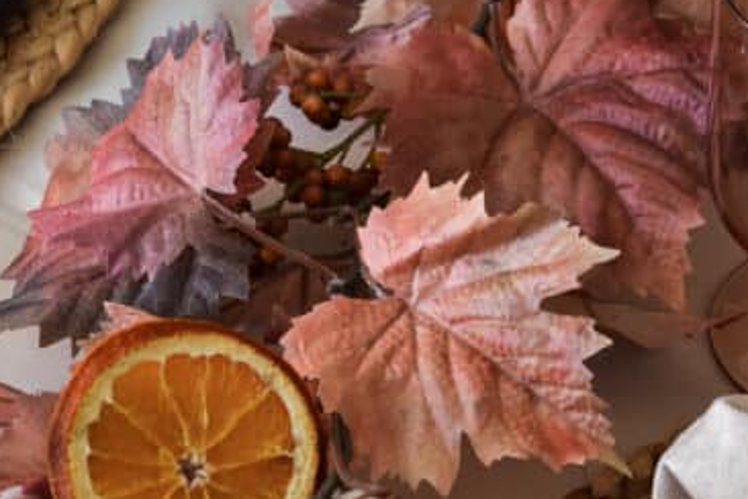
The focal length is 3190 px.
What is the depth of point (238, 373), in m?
0.718
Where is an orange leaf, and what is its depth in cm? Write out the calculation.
Position in the image: (460, 342)
Endpoints: (313, 309), (589, 381)
Span in pixels = sqrt((589 - 313)^2 + (381 - 309)^2) = 285 px
Actual span: about 6.2 cm
Depth = focal length * actual span / span in pixels = 3190 * 6.2 / 285 = 69.4 cm
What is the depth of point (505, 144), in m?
0.762
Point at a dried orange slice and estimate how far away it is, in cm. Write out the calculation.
Position in the image: (182, 444)
Endpoints: (50, 436), (319, 455)
Span in pixels = sqrt((319 - 50)^2 + (455 - 436)^2) = 270 px
Actual span: about 6.1 cm
Depth = focal length * actual span / span in pixels = 3190 * 6.1 / 270 = 72.1 cm
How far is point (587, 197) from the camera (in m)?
0.761
